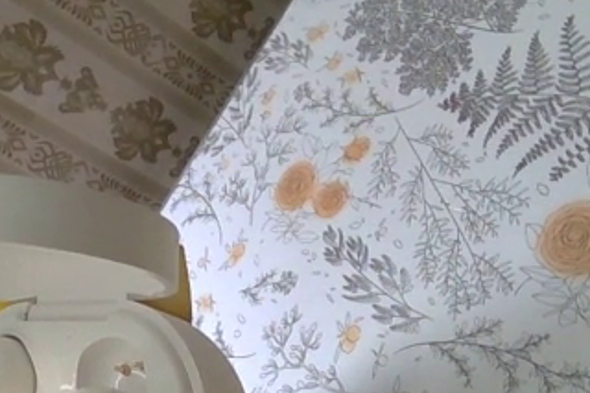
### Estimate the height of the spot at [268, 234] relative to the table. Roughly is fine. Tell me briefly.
Its height is 0 mm.

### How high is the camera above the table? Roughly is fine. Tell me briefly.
The camera is at 341 mm.

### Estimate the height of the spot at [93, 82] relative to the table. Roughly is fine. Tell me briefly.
Its height is 86 mm.

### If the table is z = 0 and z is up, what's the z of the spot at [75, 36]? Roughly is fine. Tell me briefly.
Its height is 124 mm.

